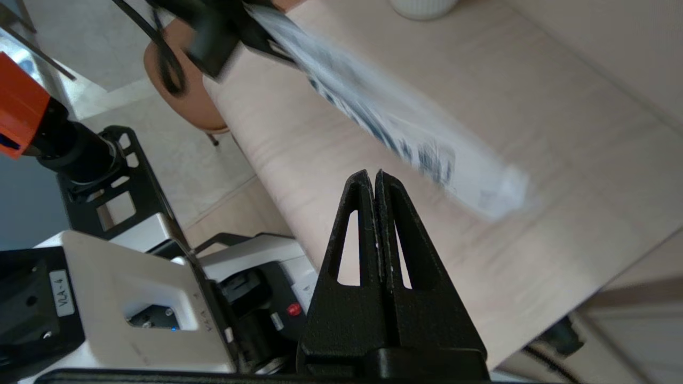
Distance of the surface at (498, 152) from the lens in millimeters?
338
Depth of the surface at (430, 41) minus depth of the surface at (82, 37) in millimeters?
-1664
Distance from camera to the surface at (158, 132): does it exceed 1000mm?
Yes.
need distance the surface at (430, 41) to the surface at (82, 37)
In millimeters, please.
2501
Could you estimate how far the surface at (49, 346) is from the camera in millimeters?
254
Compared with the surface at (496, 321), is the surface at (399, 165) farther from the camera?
Yes.
